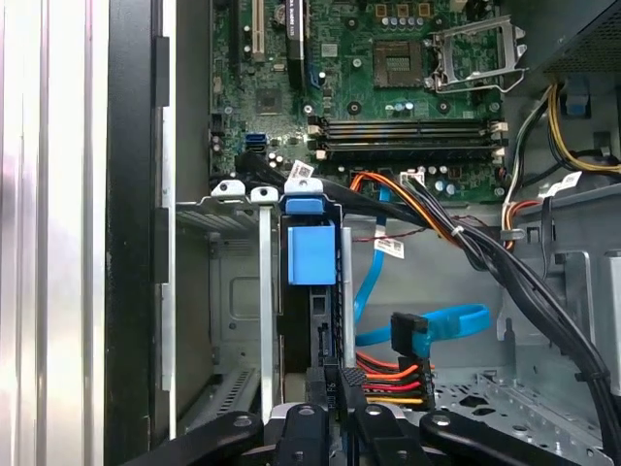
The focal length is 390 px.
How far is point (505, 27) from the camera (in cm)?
30.4
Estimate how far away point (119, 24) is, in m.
0.162
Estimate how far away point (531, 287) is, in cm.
22.8
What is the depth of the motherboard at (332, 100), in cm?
32.5
